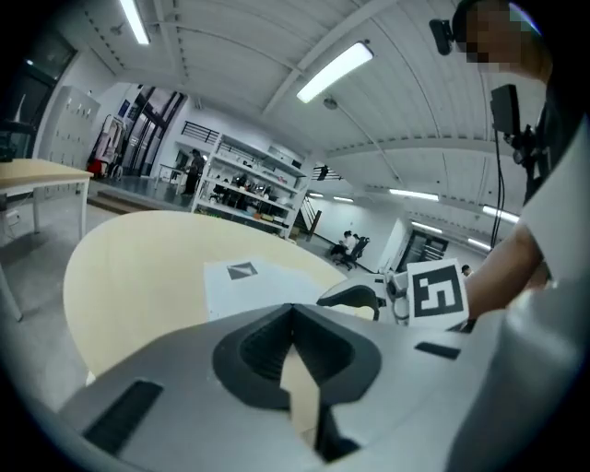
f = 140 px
Question: What's the camera depth reading for point (209, 284)? Roughly is fine.
Answer: The camera is 0.3 meters from point (209, 284).

Question: From this vantage point, how far off is point (360, 120)? Roughly is fine.
Answer: 1.8 meters or so.

Question: Give me the depth of point (363, 210). Roughly is fine.
Answer: I'd say 5.1 meters.

Question: What is the Euclidean distance between point (209, 284) and point (279, 182)? Roughly is fine.
Answer: About 2.6 meters.

